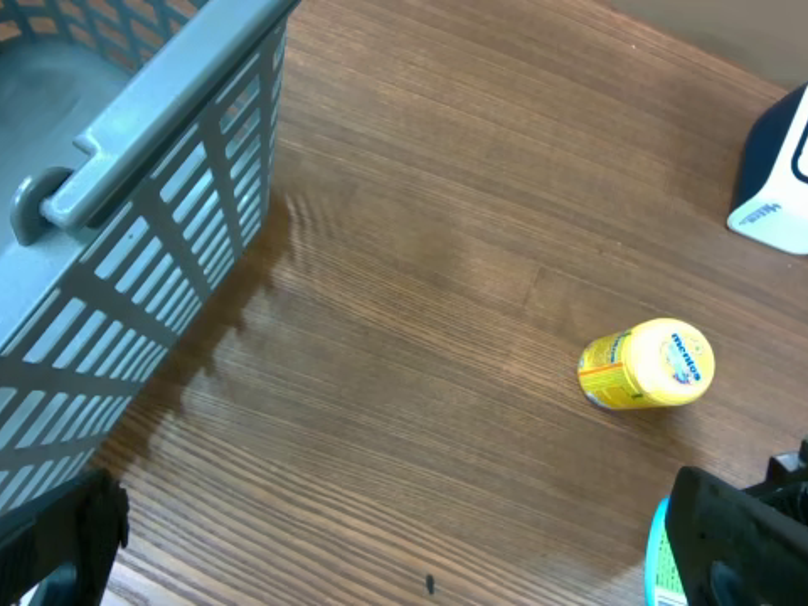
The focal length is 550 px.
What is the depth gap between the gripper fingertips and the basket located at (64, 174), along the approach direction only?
Around 0.060 m forward.
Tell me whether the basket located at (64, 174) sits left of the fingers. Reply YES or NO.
YES
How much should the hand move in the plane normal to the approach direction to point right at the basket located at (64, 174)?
The gripper should go 0.079 m left and 0.043 m up.
